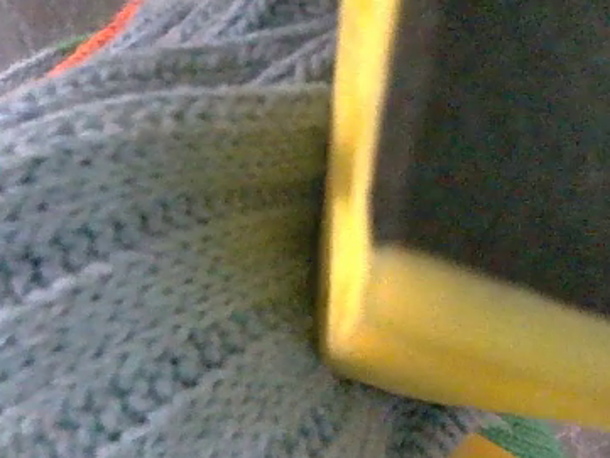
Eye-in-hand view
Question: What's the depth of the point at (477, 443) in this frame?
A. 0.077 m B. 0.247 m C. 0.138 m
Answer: A

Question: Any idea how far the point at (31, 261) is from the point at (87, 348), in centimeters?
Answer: 0.7 cm.

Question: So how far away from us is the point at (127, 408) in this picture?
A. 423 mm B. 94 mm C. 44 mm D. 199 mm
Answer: C

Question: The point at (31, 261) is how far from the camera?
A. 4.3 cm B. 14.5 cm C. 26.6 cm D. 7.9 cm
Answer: A

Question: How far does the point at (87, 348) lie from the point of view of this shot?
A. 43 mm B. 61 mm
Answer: A

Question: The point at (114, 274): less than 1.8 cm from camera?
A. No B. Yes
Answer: A

